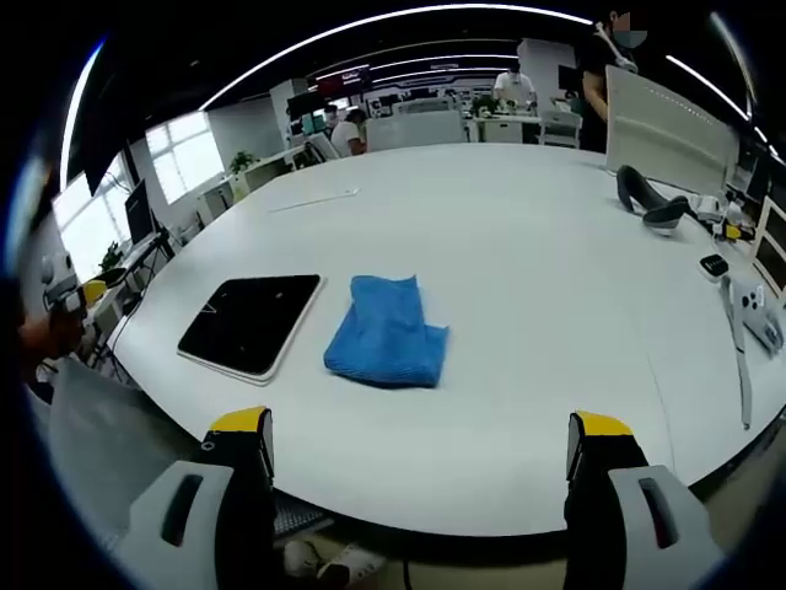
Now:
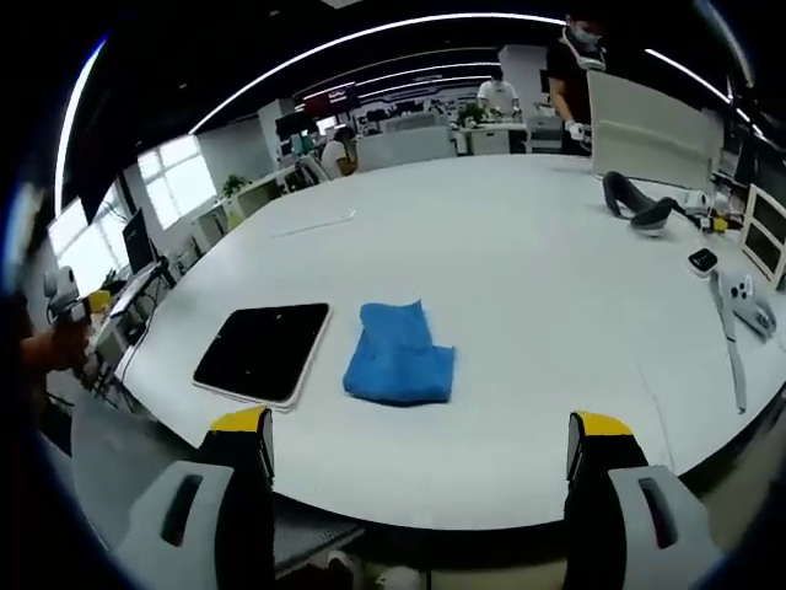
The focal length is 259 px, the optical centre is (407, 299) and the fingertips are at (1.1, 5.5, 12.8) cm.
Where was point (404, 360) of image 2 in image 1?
[393, 338]
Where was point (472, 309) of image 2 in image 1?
[471, 289]
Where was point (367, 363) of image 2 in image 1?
[354, 339]
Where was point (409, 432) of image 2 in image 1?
[393, 416]
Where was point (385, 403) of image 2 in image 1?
[369, 384]
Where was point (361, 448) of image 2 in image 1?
[338, 431]
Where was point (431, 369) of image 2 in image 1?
[421, 349]
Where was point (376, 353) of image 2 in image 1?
[364, 329]
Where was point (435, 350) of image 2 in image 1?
[426, 330]
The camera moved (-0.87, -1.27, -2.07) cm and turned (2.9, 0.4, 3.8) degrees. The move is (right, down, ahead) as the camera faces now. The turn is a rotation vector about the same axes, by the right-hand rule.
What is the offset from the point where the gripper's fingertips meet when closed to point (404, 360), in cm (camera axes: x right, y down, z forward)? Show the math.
In image 1: (393, 338)
Lens distortion: small
With the camera's turn undone = (393, 338) rotated by (-2.9, -0.4, -3.8) degrees = (394, 352)
Shift in x = 394 − 404 = -10 px
Pixels from centre = 394 − 407 = -13 px
Depth = (focal length × move right − pixels from centre × move ahead) ÷ shift = (259 × (-0.87) − (-13) × (-2.07)) ÷ (-10) = (-225.33 − 26.91) ÷ (-10) = -252.24 ÷ (-10) = 25.2 cm
Right of the camera ≈ -0.3 cm
Down from the camera ≈ 6.1 cm
From the fingertips = (right, down, depth) − fingertips = (-0.3, 6.1, 25.2) − (1.1, 5.5, 12.8) = (-1.4, 0.6, 12.4) cm
Is that point where the fingertips would close? no
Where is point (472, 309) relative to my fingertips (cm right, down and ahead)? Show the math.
In image 1: (471, 289)
Lens distortion: small
With the camera's turn undone = (471, 289) rotated by (-2.9, -0.4, -3.8) degrees = (469, 298)
Shift in y = 298 − 309 = -11 px
Pixels from centre = 298 − 299 = -1 px
Depth = (focal length × move down − pixels from centre × move ahead) ÷ shift = (259 × (-1.27) − (-1) × (-2.07)) ÷ (-11) = (-328.93 − 2.07) ÷ (-11) = -331 ÷ (-11) = 30.1 cm
Right of the camera ≈ 7.7 cm
Down from the camera ≈ 1.2 cm
From the fingertips = (right, down, depth) − fingertips = (7.7, 1.2, 30.1) − (1.1, 5.5, 12.8) = (6.6, -4.3, 17.3) cm
Is that point where the fingertips would close? no
